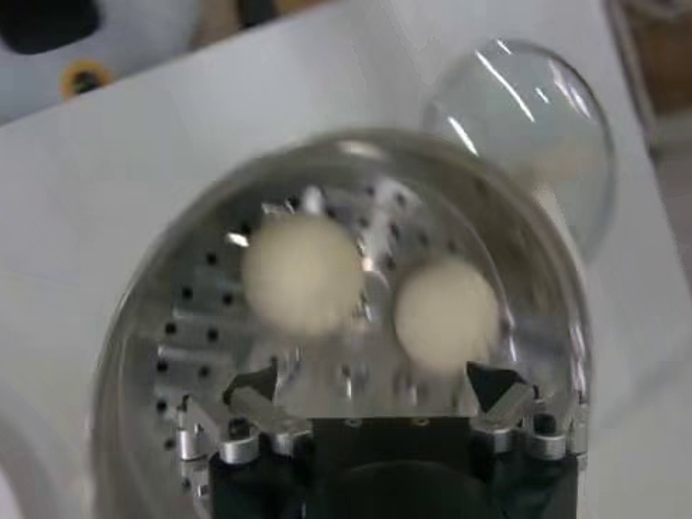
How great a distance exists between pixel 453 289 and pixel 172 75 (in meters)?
0.306

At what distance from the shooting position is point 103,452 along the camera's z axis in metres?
0.235

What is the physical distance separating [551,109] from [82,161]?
515 millimetres

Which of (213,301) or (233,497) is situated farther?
(213,301)

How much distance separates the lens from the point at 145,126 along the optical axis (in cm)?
40.3

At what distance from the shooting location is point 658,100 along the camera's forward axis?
132.9 centimetres

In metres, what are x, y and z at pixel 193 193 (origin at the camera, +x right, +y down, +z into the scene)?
(-0.136, -0.059, 0.420)

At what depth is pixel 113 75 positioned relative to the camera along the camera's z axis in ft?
2.792

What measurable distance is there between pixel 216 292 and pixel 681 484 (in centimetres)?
54.8

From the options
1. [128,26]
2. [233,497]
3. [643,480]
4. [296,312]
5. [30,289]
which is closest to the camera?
[233,497]

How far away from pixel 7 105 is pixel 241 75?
2.064 feet

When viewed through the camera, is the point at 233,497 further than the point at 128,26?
No

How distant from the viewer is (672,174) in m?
1.269

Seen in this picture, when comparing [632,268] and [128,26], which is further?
[128,26]

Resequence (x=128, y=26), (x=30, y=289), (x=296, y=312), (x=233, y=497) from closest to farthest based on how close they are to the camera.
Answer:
1. (x=233, y=497)
2. (x=296, y=312)
3. (x=30, y=289)
4. (x=128, y=26)

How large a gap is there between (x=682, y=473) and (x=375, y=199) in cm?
49.5

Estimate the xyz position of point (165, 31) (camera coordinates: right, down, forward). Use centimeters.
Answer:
(-33.5, -42.3, 87.1)

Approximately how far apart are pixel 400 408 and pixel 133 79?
347mm

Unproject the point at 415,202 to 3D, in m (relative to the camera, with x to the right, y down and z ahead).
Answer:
(0.049, -0.040, 0.328)

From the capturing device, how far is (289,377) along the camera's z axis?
30.0cm

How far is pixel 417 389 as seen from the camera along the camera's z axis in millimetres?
331

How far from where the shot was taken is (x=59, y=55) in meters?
0.816

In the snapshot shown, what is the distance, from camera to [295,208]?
299 millimetres
